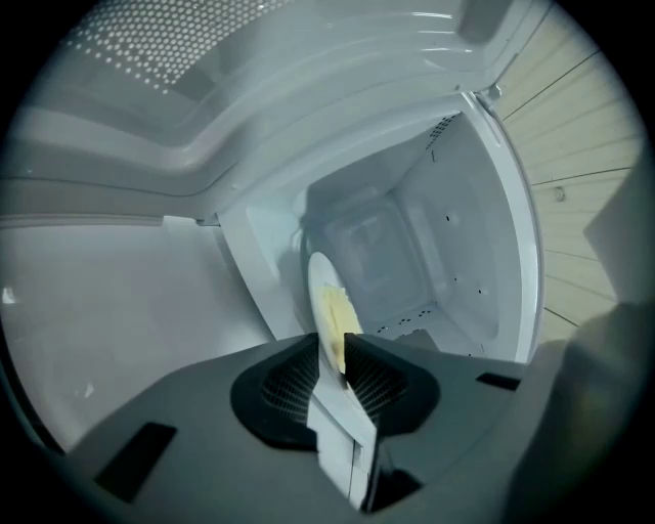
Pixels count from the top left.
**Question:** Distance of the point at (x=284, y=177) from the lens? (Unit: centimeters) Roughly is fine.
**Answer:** Somewhere near 9 cm.

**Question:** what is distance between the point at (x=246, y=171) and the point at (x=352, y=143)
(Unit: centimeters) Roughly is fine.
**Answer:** Around 7 cm.

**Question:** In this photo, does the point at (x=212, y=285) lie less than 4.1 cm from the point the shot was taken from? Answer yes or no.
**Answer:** No

